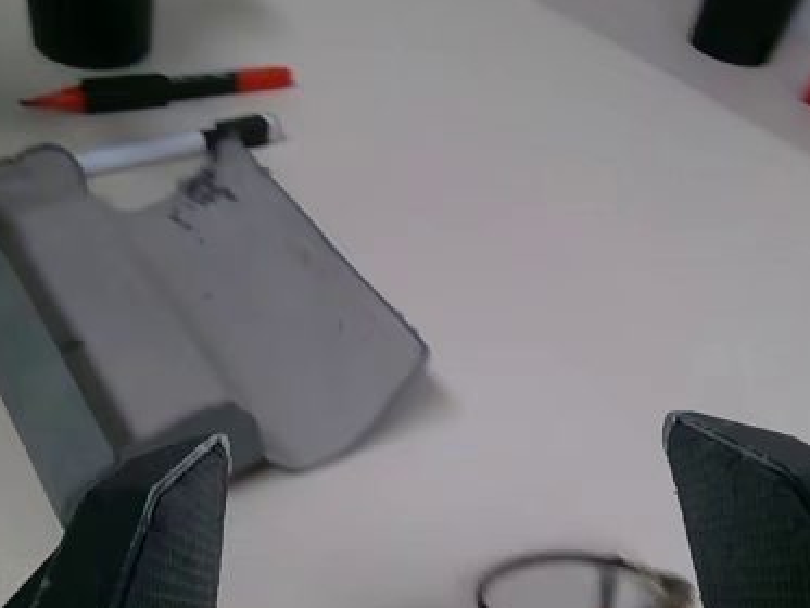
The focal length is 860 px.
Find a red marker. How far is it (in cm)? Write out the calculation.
Location: (135, 90)
Edge pixels: (22, 102), (291, 79)
Size in pixels = sqrt((291 - 22)^2 + (102 - 79)^2) = 270 px
Actual size: about 13.3 cm
Depth = focal length * actual size / size in pixels = 860 * 13.3 / 270 = 42.4 cm
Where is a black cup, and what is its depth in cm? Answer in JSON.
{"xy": [85, 24], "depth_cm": 41.0}
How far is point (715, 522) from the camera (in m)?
0.091
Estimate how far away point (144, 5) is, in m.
0.427
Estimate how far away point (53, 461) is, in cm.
23.2
